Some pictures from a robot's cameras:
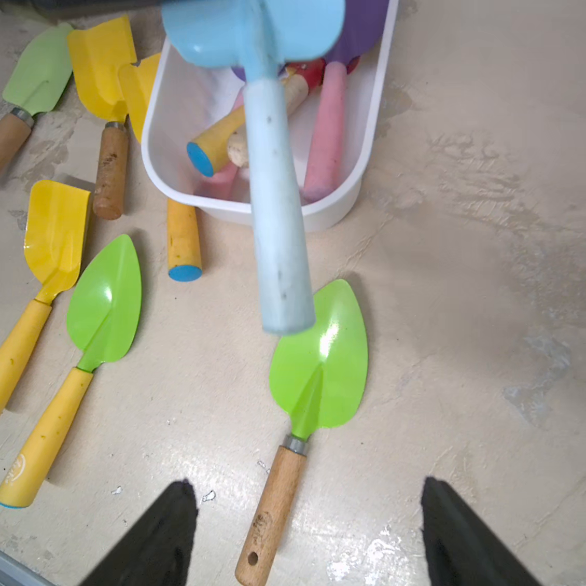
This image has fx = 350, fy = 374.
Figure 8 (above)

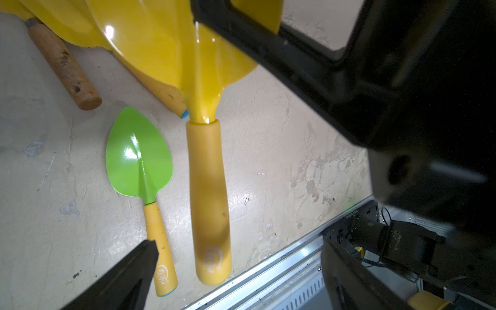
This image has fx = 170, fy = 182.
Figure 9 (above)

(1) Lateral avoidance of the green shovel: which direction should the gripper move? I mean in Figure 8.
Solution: right
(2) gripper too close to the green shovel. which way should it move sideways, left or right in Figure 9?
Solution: right
